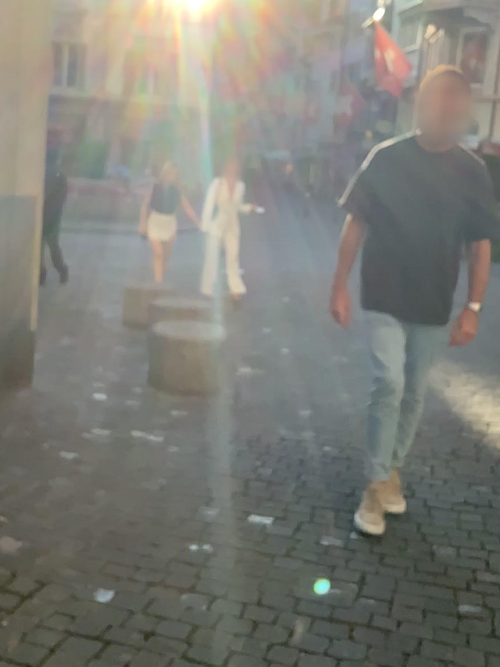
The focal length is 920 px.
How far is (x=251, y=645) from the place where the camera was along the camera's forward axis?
271 centimetres

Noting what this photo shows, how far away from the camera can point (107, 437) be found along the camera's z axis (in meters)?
4.49

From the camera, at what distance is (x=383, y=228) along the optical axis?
3.72 metres

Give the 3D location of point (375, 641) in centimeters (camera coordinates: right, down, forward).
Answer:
(37, 90, 280)

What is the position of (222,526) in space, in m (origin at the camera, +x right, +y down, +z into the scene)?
(-0.11, 0.73, 3.58)

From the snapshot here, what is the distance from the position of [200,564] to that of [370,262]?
1.38 m

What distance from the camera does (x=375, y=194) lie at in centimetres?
370

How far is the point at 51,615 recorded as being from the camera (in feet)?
9.03

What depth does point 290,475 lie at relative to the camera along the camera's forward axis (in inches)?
169

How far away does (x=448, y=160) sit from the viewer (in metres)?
3.71

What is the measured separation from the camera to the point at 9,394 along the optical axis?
4966 mm

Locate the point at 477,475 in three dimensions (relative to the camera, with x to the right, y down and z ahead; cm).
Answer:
(109, 67, 447)

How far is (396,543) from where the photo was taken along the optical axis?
11.7 feet
